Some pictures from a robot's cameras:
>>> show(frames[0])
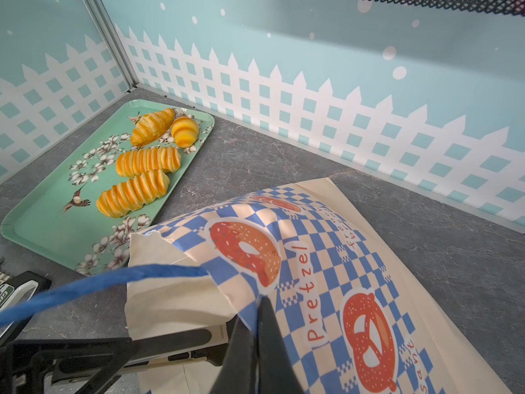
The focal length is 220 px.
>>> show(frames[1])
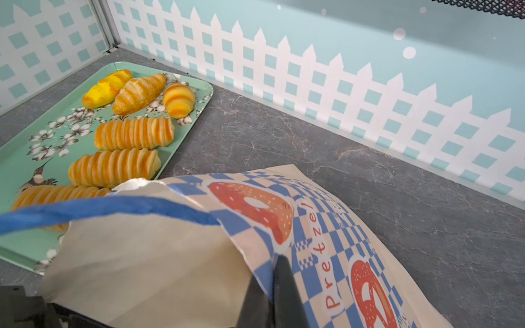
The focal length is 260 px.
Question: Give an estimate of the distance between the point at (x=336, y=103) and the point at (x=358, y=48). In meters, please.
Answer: 0.134

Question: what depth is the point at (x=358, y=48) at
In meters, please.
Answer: 0.463

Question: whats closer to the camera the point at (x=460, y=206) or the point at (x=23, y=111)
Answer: point at (x=460, y=206)

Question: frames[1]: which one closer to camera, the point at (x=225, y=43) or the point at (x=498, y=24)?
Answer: point at (x=498, y=24)

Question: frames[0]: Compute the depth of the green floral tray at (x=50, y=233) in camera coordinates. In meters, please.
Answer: 0.448

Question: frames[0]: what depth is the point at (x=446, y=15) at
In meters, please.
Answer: 0.308

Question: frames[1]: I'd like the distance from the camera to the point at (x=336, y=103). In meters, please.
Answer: 0.572

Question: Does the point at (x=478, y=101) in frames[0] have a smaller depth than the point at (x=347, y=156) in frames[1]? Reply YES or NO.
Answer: YES

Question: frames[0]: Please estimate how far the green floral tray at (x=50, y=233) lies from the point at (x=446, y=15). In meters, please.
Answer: 0.778

